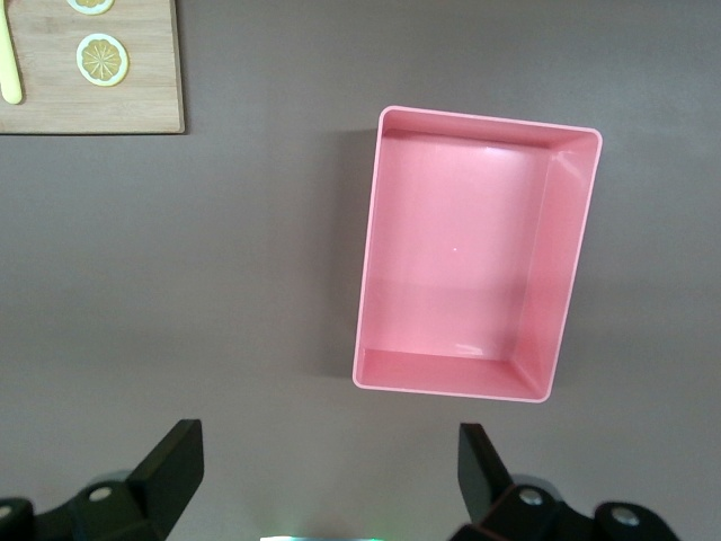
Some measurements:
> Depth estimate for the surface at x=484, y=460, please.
around 4.8 in
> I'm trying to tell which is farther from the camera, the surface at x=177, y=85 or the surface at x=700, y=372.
the surface at x=700, y=372
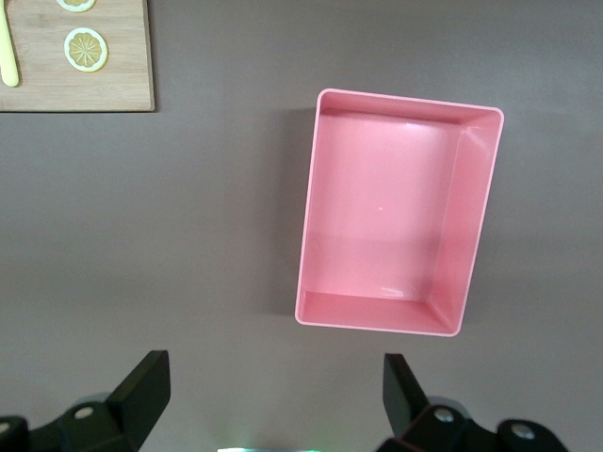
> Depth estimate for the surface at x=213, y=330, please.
around 24.6 in
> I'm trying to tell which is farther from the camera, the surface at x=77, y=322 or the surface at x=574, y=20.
the surface at x=77, y=322
